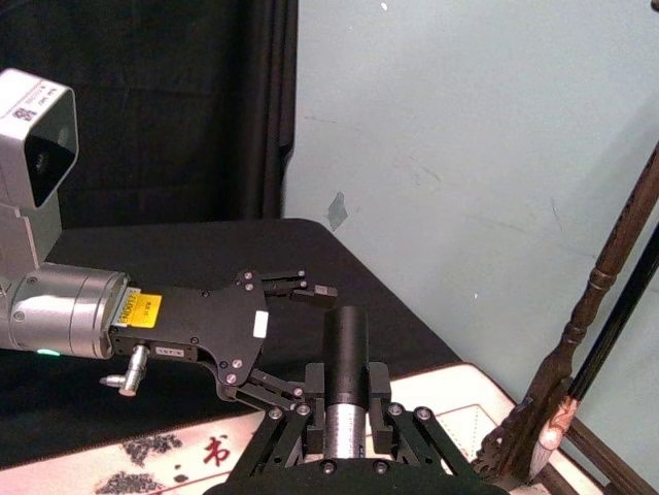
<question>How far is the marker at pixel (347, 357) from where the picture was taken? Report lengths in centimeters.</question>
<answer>Approx. 16.3cm.</answer>
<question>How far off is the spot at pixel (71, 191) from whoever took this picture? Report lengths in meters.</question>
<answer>Approx. 0.730m.</answer>
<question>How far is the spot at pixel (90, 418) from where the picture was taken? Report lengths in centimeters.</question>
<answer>Approx. 34.5cm.</answer>
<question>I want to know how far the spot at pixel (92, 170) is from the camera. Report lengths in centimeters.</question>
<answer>Approx. 73.7cm.</answer>
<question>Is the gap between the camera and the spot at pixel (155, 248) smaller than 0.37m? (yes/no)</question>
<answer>No.</answer>
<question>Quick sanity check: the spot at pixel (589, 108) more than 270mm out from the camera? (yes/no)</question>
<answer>Yes.</answer>
